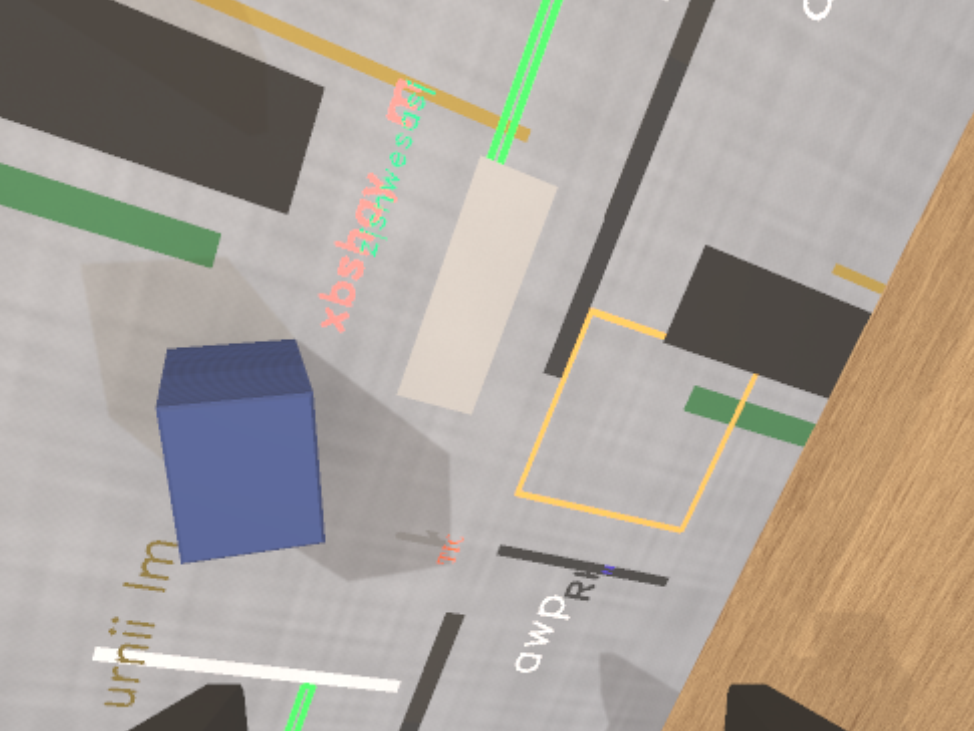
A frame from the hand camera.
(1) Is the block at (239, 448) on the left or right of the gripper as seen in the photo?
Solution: left
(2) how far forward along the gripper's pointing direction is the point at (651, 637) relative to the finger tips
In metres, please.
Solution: 0.150 metres
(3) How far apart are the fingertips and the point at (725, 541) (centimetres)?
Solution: 17.7 centimetres
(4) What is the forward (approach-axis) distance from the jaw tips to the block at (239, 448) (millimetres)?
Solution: 65 millimetres
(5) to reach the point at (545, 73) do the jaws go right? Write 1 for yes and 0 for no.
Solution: 1
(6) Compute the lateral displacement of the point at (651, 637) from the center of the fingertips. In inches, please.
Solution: 2.1 inches right
